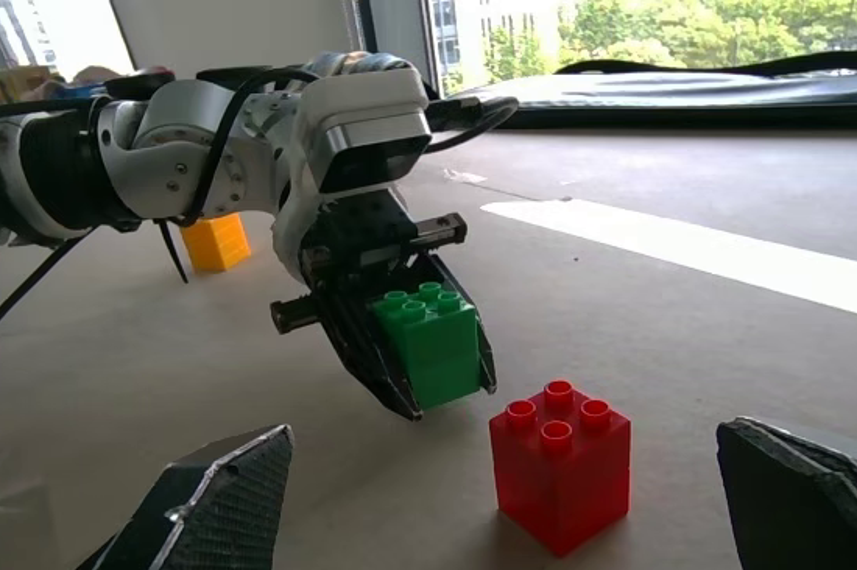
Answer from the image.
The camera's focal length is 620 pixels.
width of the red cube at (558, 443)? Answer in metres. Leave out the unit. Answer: 0.041
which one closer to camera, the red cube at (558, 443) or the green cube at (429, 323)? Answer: red cube
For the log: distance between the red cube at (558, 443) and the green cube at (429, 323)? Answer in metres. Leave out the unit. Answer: 0.079
